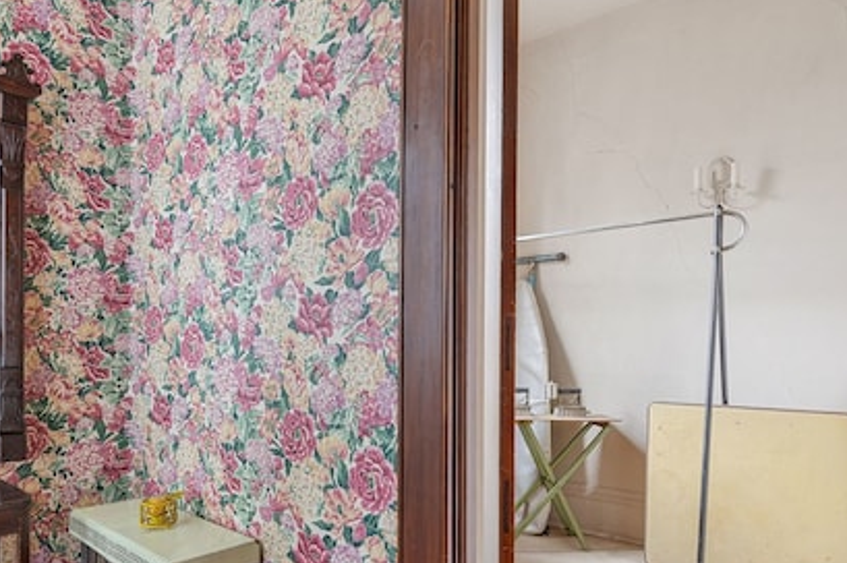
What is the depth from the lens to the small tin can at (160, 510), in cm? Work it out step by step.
Opposite edges: (139, 510), (180, 510)
Real size across the line of sight ≈ 12.3 cm
Size in the image = 180 - 139 = 41 px
Focal length ≈ 620 px
Depth = focal length × real size / size in the image = 620 × 12.3 / 41 = 186.0 cm
